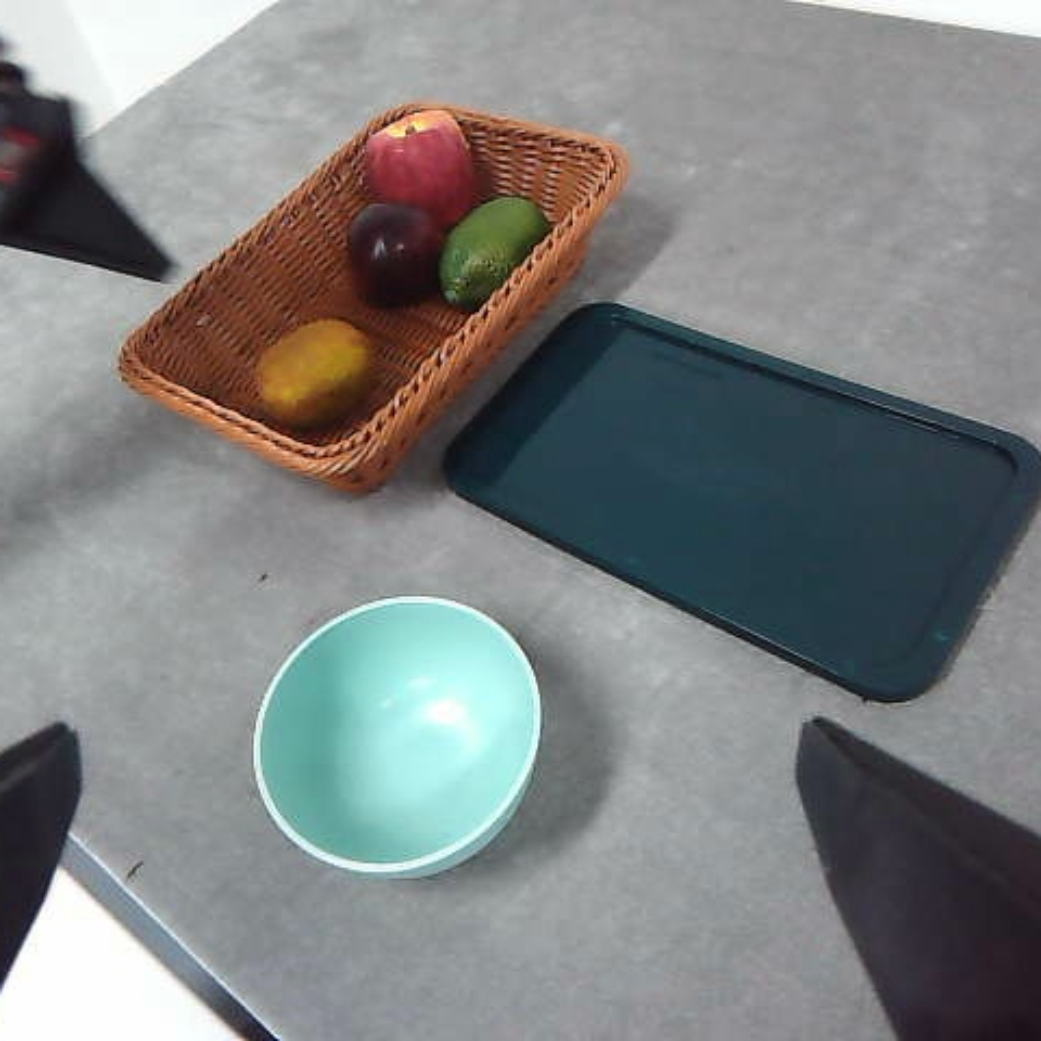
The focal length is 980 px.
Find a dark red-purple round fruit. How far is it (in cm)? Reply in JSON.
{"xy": [395, 248], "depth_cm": 57.5}
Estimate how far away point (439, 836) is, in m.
0.409
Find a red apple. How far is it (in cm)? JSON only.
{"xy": [421, 159], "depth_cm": 60.3}
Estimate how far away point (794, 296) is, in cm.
57.2
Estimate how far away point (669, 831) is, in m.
0.403
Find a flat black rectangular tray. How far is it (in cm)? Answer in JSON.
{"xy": [747, 495], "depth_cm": 49.0}
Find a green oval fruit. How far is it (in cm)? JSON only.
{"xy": [491, 248], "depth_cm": 56.2}
